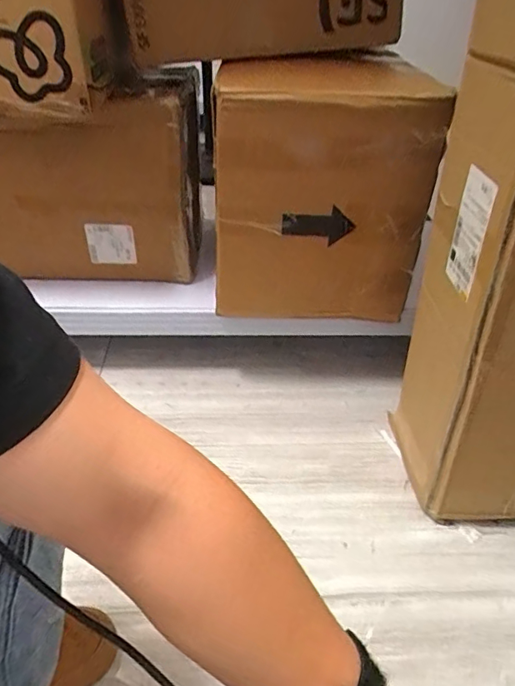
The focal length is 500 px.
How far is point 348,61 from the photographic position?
72.7 cm

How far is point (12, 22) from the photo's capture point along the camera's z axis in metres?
0.594

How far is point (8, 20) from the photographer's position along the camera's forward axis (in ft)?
1.947

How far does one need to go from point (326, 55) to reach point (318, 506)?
0.639 meters

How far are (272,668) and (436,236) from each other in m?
0.553

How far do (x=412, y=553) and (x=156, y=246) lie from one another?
0.613m

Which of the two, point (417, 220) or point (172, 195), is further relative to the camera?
point (172, 195)

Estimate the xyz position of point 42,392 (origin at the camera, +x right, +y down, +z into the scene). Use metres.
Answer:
(-0.095, 0.022, 0.222)

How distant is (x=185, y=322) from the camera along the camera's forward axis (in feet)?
2.802

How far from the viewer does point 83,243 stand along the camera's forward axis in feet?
2.793

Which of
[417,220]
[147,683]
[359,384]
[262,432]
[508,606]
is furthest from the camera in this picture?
[359,384]

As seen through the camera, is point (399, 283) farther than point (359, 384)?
No

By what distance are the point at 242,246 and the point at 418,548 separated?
0.481 metres

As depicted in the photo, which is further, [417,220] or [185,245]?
[185,245]

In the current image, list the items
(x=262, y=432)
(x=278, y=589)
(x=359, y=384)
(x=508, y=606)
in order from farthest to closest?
(x=359, y=384), (x=262, y=432), (x=508, y=606), (x=278, y=589)

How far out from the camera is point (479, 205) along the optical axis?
51.1 cm

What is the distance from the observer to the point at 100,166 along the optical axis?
31.22 inches

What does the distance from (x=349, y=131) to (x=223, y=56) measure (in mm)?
258

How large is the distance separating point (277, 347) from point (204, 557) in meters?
0.715

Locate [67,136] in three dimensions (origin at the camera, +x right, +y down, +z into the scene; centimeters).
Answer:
(-29.5, -32.1, 77.9)

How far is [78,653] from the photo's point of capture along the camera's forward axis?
1.688ft

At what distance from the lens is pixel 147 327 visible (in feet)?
2.846

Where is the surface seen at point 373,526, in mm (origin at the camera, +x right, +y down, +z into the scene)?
(157, 248, 675)
